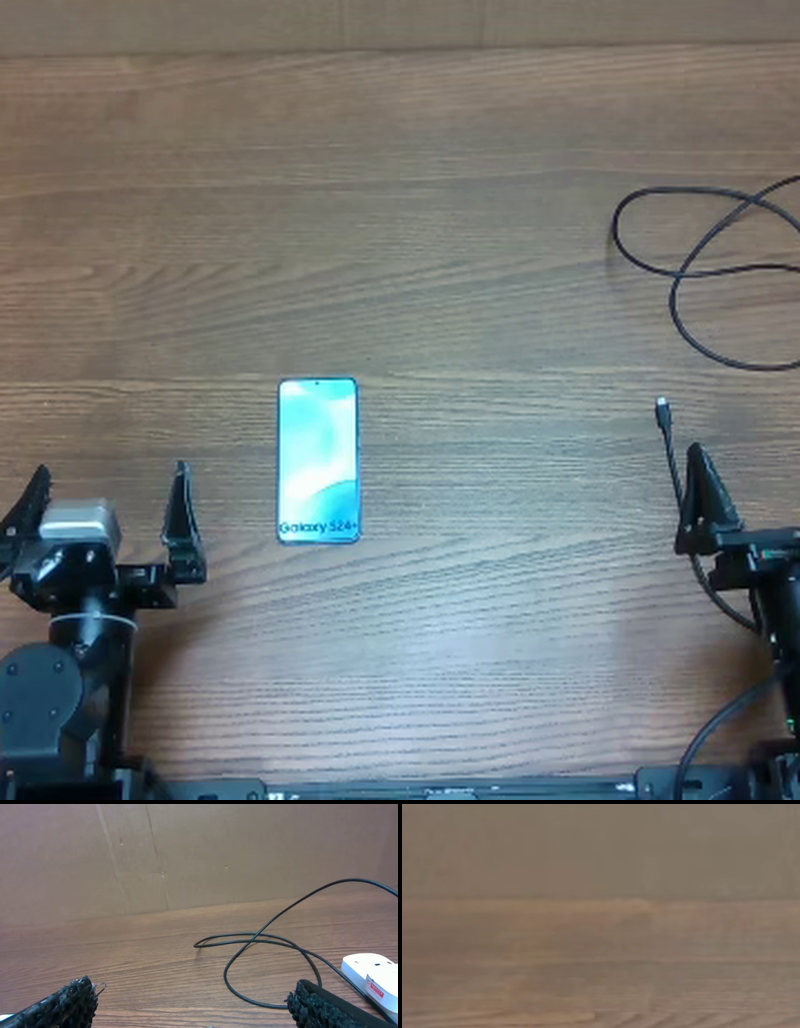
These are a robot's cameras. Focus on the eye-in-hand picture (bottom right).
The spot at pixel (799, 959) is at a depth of 0.449 meters.
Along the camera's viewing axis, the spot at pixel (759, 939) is 0.495 meters out.
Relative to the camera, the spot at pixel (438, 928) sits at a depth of 0.588 meters.
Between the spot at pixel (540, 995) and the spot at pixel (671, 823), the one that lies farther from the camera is the spot at pixel (671, 823).
